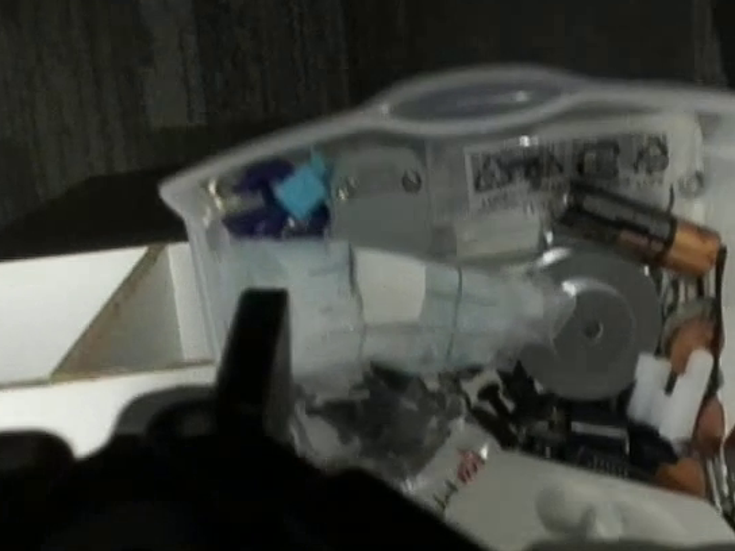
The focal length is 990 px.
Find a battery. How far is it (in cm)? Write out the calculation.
Pixel: (661, 241)
Edges: (561, 204), (717, 259)
Size in pixels = sqrt((717 - 561)^2 + (259 - 204)^2) = 165 px
Physical size: about 4.9 cm
Distance = focal length * physical size / size in pixels = 990 * 4.9 / 165 = 29.4 cm
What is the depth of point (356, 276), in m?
0.254
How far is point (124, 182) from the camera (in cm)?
110.6
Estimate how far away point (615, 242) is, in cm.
28.8
